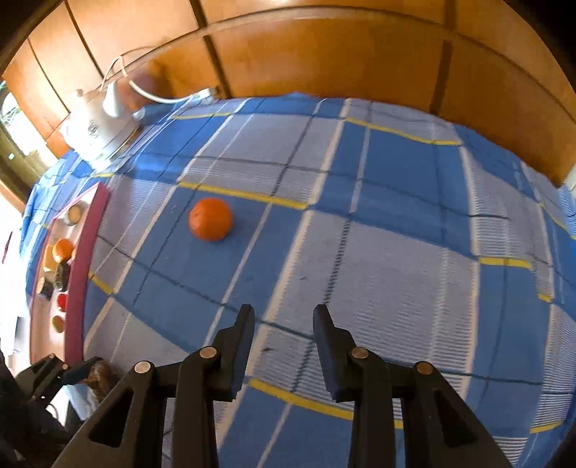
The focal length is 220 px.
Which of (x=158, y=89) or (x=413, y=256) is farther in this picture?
(x=158, y=89)

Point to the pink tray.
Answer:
[85, 259]

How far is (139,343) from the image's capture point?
0.16m

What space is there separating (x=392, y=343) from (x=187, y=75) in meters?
0.54

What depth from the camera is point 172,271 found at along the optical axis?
19.3cm

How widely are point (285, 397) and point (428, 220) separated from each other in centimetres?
19.3

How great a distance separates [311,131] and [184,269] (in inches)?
8.56

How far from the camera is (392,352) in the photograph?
135 millimetres

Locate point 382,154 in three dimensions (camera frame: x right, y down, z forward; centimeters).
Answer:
(11.2, -10.9, 21.5)

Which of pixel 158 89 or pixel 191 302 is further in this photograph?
pixel 158 89

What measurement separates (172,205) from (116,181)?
0.16m

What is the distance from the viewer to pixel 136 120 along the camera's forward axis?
1.129 feet

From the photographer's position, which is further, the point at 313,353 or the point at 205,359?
the point at 313,353

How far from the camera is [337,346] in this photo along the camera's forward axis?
3.28 inches

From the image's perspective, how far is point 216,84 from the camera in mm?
330

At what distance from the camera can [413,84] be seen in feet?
0.72

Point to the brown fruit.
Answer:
(100, 376)

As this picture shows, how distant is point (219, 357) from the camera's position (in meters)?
0.07

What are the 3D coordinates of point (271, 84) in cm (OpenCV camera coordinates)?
(-2.2, -29.8, 31.1)
